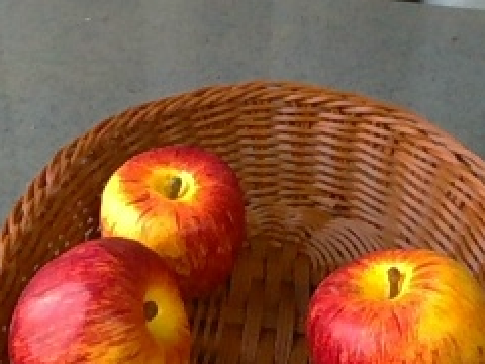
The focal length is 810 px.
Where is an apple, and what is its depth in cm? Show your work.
Location: (98, 338)
Opposite edges: (9, 335), (188, 335)
Apparent size = 188 - 9 = 179 px
Real size: about 6.9 cm
Depth = focal length * real size / apparent size = 810 * 6.9 / 179 = 31.2 cm
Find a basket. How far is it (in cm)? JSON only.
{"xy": [346, 174], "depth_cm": 44.4}
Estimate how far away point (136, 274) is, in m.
0.31
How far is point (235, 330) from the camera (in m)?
0.37
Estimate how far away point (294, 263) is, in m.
0.41
